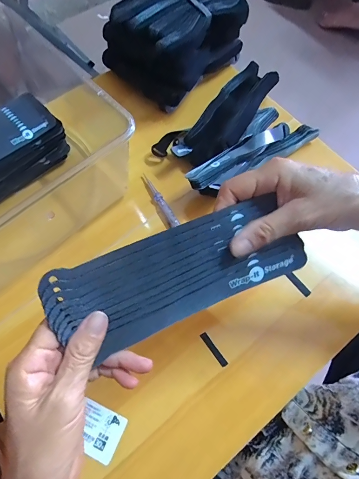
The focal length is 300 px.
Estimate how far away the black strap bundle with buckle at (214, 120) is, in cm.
48.5
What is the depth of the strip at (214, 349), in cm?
38.6
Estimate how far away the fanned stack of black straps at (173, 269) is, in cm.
24.4
